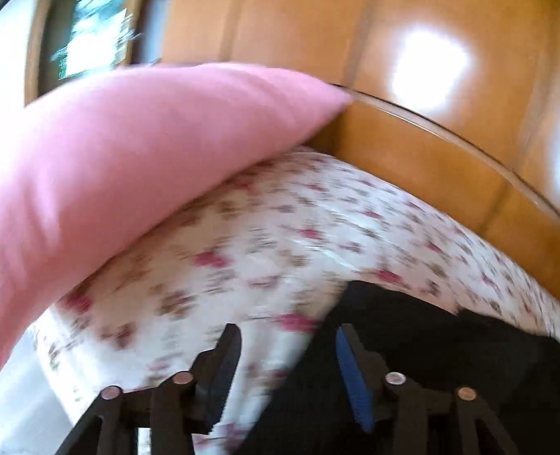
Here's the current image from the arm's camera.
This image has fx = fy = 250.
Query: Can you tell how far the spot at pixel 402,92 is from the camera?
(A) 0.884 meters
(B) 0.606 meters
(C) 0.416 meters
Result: C
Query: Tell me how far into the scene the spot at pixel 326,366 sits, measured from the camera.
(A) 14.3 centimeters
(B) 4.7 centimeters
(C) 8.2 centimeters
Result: A
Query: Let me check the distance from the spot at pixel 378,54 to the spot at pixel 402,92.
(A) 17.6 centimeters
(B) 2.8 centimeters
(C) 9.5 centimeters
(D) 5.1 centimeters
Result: C
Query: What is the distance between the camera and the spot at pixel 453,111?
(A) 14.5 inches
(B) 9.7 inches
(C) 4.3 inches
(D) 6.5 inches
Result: A
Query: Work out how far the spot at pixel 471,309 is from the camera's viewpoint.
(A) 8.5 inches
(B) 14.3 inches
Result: A
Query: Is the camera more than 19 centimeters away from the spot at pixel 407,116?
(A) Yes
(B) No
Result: A
